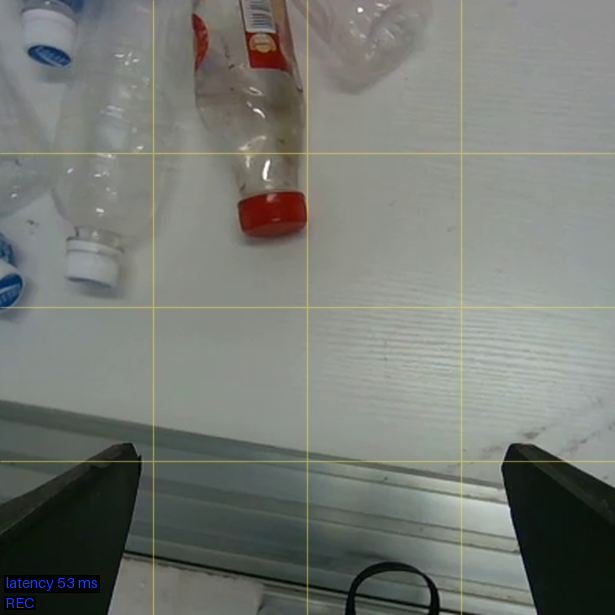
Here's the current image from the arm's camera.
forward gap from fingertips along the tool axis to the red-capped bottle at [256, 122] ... 9.7 inches
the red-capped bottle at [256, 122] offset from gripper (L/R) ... left 1.4 inches
